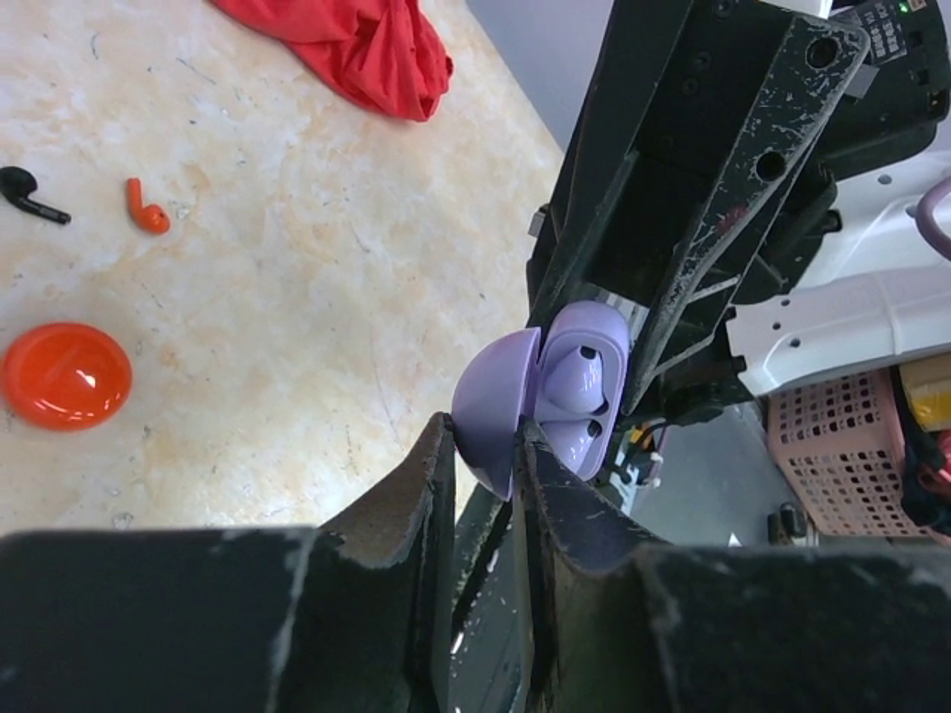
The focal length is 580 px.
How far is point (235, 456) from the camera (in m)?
0.311
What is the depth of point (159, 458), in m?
0.284
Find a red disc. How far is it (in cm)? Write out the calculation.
Pixel: (67, 372)
Edges: (66, 323), (66, 430)
Size in the image = 430 - 323 = 107 px
Physical size: about 4.8 cm
Depth = focal length * physical size / size in the image = 580 * 4.8 / 107 = 26.0 cm
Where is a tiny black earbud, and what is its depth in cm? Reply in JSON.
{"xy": [18, 181], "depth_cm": 26.4}
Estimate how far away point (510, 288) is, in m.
0.536
